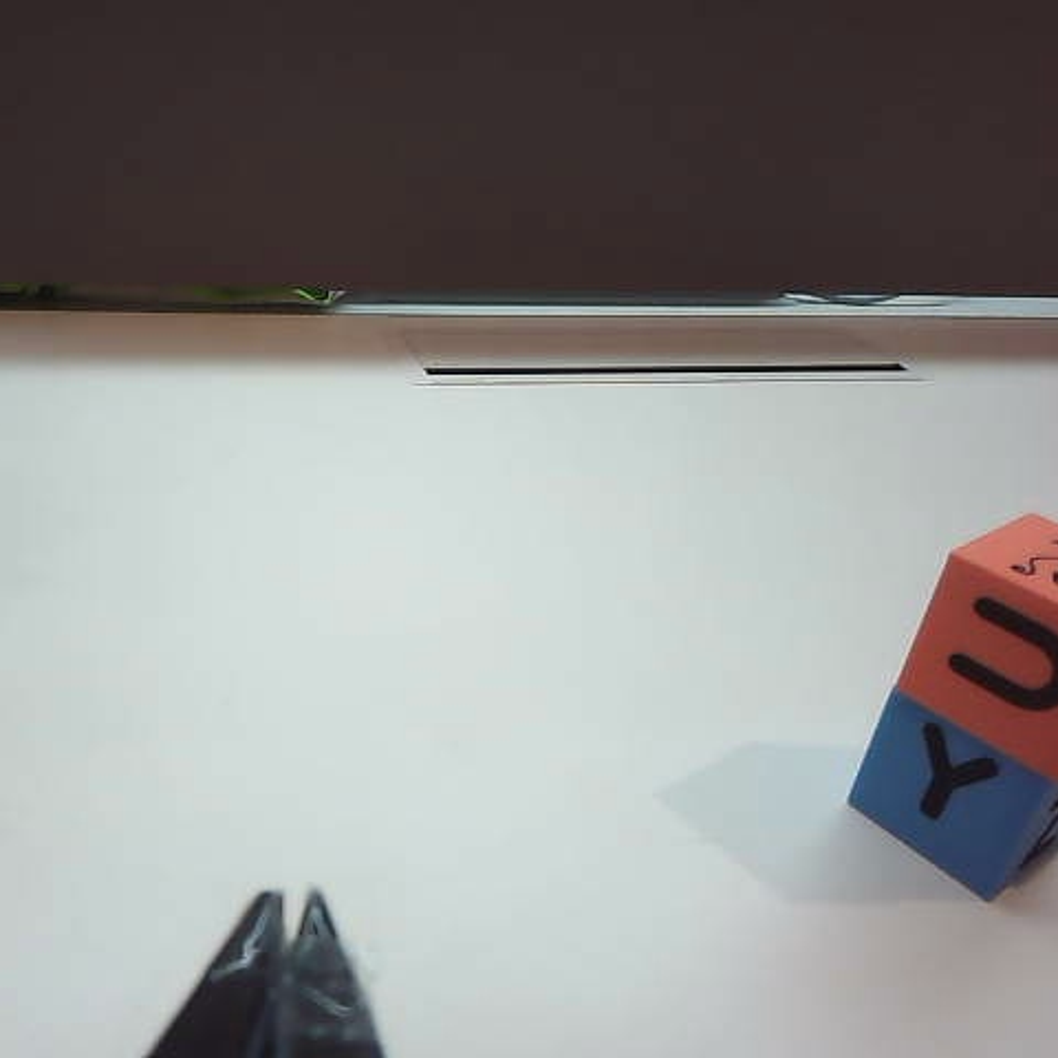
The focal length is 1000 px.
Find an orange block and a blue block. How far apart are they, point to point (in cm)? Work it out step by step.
Orange block: at (990, 662), depth ≈ 28.8 cm
Blue block: at (970, 805), depth ≈ 30.3 cm
Difference across the image ≈ 4.5 cm
Depth difference = 30.3 - 28.8 = 1.5 cm
Straight-line distance = sqrt(difference across the image^2 + depth difference^2) = sqrt(4.5^2 + 1.5^2) = 4.7 cm
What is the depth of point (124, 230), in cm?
70.1
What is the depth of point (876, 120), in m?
0.744
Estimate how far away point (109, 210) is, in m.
0.691
